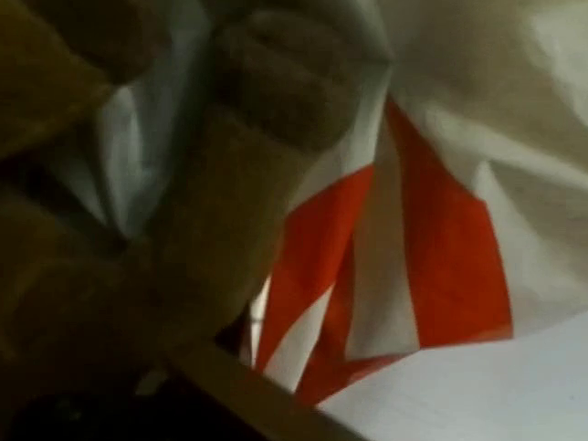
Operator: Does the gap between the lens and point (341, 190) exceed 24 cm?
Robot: No.
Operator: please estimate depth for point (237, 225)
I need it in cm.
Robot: 12.5 cm.
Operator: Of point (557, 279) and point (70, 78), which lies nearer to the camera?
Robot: Point (70, 78).
